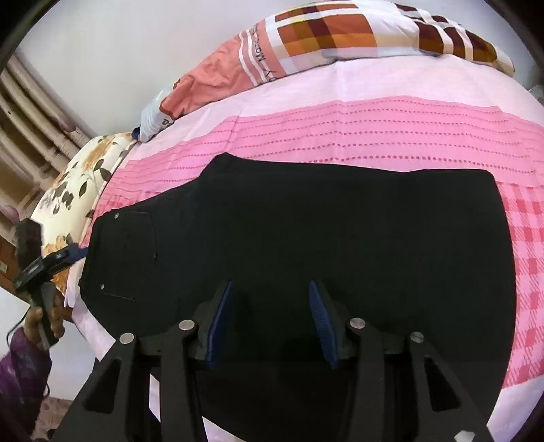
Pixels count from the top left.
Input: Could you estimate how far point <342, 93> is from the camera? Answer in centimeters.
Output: Approximately 22.7 centimeters.
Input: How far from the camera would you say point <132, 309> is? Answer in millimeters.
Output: Approximately 181 millimeters.
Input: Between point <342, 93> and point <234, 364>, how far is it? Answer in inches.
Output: Approximately 12.5 inches.
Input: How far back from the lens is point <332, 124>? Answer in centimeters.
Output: Approximately 20.3 centimeters.
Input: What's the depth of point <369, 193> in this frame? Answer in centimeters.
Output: Approximately 13.5 centimeters.
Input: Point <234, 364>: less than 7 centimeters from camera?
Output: No.
